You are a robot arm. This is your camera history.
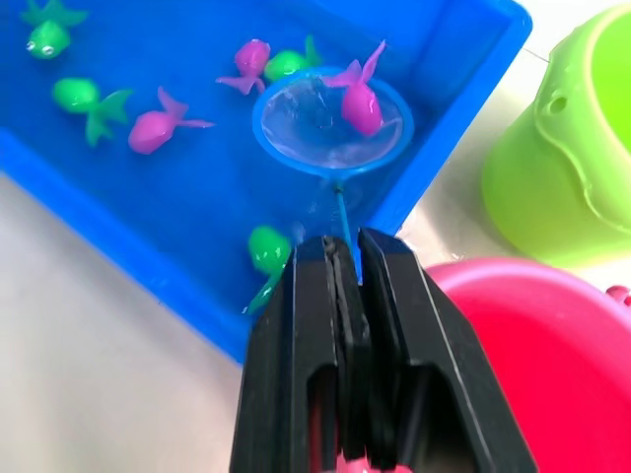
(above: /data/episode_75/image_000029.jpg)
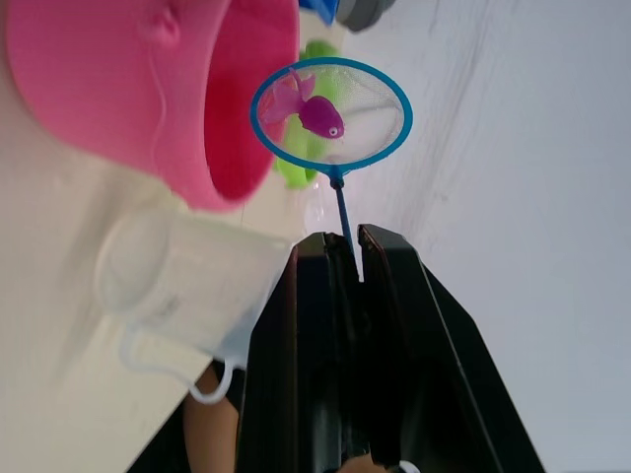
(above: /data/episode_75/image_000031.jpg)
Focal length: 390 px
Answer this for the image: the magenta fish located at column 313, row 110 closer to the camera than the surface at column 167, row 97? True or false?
False
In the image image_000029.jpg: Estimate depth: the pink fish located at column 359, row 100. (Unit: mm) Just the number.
183
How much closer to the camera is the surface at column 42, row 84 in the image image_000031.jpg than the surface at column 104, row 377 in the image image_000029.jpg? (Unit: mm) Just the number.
31
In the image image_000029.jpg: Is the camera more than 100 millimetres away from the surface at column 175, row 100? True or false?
True
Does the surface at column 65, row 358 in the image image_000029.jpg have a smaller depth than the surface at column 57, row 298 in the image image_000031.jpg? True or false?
True
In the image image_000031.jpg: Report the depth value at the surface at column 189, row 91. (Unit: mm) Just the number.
134
